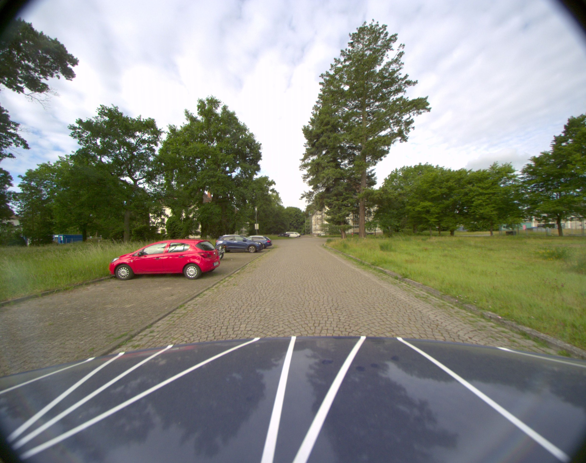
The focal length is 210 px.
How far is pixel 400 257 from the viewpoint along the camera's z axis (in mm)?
11470

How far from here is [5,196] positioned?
109ft

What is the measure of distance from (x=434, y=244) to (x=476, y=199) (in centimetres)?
1648

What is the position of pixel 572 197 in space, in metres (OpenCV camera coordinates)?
(23.82, -3.14, 17.58)

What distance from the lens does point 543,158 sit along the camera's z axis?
22.2 metres

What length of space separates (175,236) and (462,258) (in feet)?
188

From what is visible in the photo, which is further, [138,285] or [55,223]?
[55,223]

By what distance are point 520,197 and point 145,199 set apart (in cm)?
4485

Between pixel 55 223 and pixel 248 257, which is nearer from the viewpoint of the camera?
pixel 248 257

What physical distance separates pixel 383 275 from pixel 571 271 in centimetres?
558

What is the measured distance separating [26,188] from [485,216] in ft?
239

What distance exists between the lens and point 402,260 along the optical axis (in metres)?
10.5

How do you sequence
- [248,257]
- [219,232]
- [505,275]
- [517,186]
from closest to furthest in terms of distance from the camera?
[505,275]
[248,257]
[517,186]
[219,232]

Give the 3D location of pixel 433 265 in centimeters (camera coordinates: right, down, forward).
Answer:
(608, 137, 898)

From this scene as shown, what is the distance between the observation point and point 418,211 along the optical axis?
114 ft

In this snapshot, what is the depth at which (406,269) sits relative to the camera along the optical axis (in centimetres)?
779

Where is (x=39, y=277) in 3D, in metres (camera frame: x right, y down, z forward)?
(-8.57, 1.47, 6.93)

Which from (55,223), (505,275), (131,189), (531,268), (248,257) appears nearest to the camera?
(505,275)

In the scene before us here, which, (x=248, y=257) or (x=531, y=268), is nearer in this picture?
(x=531, y=268)

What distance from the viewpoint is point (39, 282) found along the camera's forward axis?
20.8ft

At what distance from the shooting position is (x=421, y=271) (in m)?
7.42

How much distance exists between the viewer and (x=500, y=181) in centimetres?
2740

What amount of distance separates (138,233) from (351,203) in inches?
1371
